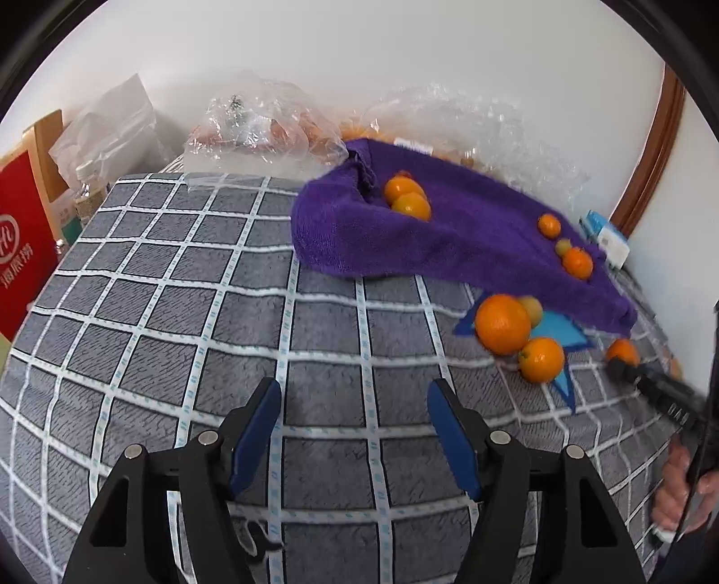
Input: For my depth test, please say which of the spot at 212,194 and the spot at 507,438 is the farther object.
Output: The spot at 212,194
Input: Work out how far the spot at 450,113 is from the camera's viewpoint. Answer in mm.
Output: About 338mm
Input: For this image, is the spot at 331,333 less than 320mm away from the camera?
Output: Yes
